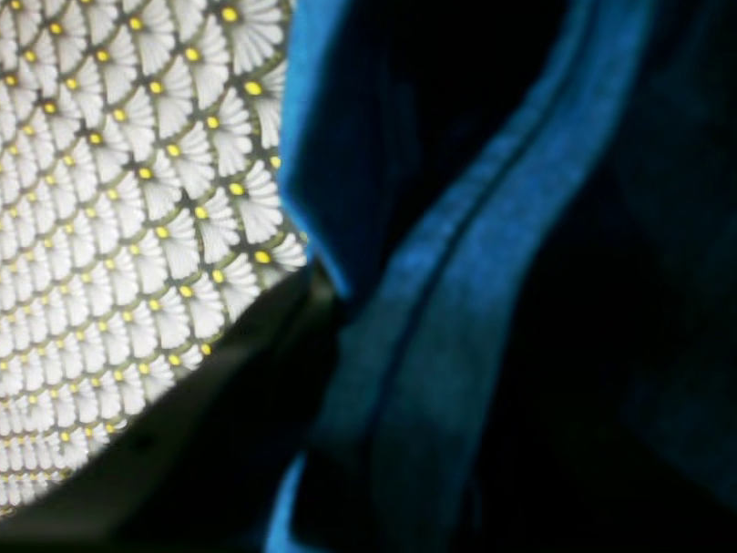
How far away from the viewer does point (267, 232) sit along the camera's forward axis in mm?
179

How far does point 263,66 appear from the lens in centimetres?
16.8

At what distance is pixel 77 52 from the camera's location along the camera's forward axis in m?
0.22

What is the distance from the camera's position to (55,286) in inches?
10.96

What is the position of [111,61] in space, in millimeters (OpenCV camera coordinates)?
(-109, -91, 212)

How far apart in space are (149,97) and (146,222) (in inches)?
2.06

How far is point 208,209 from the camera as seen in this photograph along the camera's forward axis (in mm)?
195

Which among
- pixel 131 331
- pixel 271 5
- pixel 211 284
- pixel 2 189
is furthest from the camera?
pixel 2 189

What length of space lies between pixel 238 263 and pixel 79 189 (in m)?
0.11

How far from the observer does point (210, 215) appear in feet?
0.64

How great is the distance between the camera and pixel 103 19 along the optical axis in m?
0.21

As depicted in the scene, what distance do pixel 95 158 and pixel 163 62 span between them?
0.07 meters

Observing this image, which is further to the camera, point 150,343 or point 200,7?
point 150,343

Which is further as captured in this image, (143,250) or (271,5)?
(143,250)

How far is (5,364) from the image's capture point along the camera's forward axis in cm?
33.4

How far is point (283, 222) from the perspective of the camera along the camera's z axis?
0.571ft

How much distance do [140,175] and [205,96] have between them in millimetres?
53

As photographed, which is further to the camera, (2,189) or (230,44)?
(2,189)

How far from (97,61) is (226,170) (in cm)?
9.0

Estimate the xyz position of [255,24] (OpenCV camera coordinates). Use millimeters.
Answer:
(-38, -84, 167)

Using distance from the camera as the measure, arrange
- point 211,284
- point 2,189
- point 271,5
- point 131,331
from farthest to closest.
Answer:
point 2,189 > point 131,331 > point 211,284 > point 271,5

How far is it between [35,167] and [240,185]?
15.5 centimetres

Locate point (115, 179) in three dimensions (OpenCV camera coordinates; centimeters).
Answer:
(-11.4, -4.4, 22.5)
